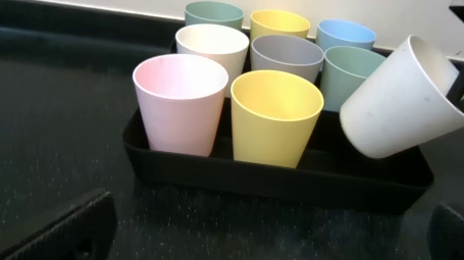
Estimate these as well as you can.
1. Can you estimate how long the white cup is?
About 0.104m
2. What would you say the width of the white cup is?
About 0.068m
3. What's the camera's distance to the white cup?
About 0.244m
